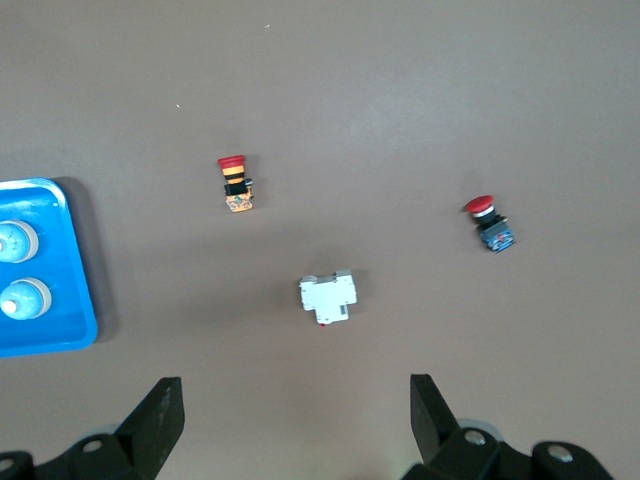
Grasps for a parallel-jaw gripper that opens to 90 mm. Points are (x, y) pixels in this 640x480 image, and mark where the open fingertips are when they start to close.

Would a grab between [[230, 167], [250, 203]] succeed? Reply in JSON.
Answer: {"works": false, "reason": "too_narrow"}

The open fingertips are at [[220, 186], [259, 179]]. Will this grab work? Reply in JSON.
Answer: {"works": true}

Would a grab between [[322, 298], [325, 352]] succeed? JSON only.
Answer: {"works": false, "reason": "finger_hits_object"}

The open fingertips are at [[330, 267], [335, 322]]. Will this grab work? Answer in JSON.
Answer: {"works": true}

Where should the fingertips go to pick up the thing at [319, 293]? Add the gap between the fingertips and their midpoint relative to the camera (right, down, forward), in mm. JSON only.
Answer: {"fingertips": [[300, 299], [359, 290]], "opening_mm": 90, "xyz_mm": [12, 81, 588]}

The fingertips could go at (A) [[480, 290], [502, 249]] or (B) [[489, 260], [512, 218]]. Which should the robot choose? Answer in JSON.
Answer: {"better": "B", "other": "finger_hits_object"}

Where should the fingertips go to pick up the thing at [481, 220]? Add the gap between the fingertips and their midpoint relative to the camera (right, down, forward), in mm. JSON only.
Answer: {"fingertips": [[469, 232], [507, 213]], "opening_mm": 59, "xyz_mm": [242, -28, 561]}

